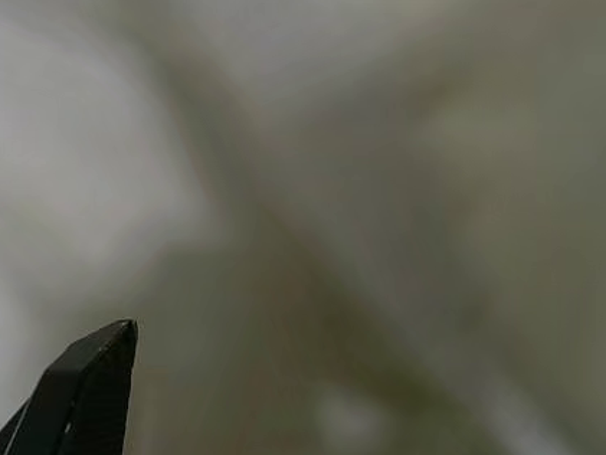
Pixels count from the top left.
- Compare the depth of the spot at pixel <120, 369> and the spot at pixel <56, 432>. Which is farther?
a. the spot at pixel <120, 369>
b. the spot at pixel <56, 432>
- a
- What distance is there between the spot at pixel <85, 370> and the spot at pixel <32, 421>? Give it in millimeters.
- 11 mm
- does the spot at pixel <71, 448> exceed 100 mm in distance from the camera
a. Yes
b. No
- b
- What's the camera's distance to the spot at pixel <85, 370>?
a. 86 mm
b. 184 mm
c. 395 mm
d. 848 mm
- a
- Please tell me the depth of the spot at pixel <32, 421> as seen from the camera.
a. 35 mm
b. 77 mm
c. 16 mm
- b
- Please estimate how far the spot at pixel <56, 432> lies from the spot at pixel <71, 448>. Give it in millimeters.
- 3 mm
